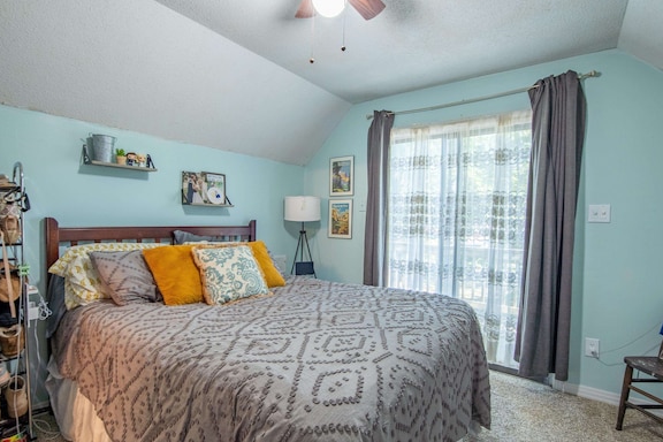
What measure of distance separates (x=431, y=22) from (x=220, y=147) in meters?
2.06

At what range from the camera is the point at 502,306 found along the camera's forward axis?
9.18ft

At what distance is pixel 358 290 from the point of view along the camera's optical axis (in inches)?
97.5

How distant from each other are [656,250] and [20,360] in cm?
417

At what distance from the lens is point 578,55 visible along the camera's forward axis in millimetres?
2551

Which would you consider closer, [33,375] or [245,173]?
[33,375]

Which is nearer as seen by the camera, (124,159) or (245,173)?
(124,159)

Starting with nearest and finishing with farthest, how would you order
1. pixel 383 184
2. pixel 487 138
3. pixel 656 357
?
pixel 656 357
pixel 487 138
pixel 383 184

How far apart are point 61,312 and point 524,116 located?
140 inches

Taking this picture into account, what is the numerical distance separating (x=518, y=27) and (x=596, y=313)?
2.08 meters

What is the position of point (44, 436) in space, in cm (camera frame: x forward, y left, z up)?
(191, 164, -124)

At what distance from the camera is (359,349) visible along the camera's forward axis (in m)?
1.32

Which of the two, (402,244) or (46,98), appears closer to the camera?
(46,98)

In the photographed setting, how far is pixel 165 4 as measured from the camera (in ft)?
6.56

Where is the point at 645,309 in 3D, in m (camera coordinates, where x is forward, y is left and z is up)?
(2.32, -2.16, -0.61)

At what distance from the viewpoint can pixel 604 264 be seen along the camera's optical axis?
8.05ft

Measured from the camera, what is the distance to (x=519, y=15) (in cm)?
206

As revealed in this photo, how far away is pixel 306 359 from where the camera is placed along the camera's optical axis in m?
1.21

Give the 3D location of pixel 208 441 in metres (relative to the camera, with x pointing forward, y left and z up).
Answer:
(1.07, 0.39, -0.71)

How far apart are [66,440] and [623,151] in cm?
399

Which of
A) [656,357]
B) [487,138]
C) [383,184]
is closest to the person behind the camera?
[656,357]

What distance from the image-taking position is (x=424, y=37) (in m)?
2.32

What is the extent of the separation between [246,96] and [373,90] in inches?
48.3
